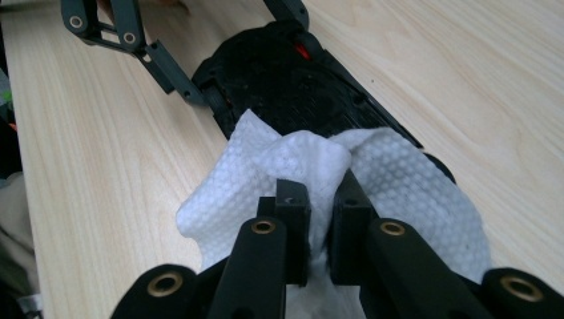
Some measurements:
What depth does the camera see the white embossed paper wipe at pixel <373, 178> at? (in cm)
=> ~9.5 centimeters
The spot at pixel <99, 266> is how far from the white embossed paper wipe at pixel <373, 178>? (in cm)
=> ~14.1 centimeters
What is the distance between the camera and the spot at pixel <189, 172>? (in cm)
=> ~16.5 centimeters
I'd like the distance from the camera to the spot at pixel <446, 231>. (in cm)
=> ~9.1 centimeters
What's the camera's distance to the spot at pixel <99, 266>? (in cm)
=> ~14.6 centimeters
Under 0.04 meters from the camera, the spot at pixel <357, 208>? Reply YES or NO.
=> NO
